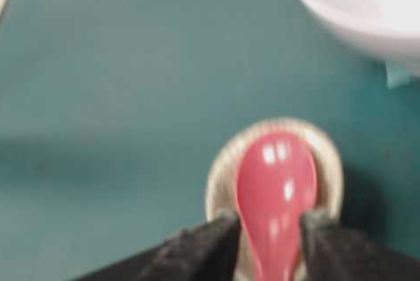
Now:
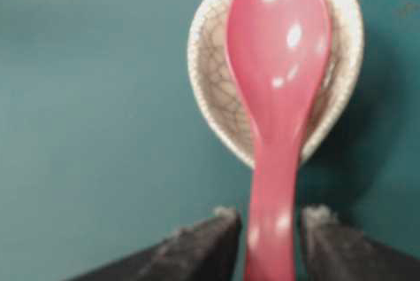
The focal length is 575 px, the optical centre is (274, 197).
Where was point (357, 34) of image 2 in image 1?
[337, 183]
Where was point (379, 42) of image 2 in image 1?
[365, 180]
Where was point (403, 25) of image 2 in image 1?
[385, 164]
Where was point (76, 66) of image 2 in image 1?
[123, 206]
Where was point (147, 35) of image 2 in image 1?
[179, 178]
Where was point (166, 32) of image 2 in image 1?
[194, 175]
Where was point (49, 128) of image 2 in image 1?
[101, 260]
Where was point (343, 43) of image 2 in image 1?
[328, 190]
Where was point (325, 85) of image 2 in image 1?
hidden
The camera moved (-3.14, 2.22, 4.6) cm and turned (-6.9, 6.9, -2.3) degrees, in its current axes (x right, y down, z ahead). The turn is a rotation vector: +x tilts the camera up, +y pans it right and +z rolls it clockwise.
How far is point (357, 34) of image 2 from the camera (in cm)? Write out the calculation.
Match in image 1: (337, 183)
Lens distortion: small
Corrected for the turn = (337, 183) rotated by (6.9, -6.9, 2.3) degrees = (270, 115)
Shift in x = 270 - 357 = -87 px
Pixels from centre = 270 - 274 = -4 px
Depth = (focal length × move right - pixels from centre × move ahead) / shift = (575 × (-3.14) - (-4) × 4.6) / (-87) = (-1805.5 - (-18.4)) / (-87) = -1787.1 / (-87) = 20.5 cm
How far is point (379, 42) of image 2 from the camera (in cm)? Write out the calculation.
Match in image 1: (365, 180)
Lens distortion: small
Corrected for the turn = (365, 180) rotated by (6.9, -6.9, 2.3) degrees = (298, 113)
Shift in x = 298 - 379 = -81 px
Pixels from centre = 298 - 274 = 24 px
Depth = (focal length × move right - pixels from centre × move ahead) / shift = (575 × (-3.14) - 24 × 4.6) / (-81) = (-1805.5 - 110.4) / (-81) = -1915.9 / (-81) = 23.7 cm
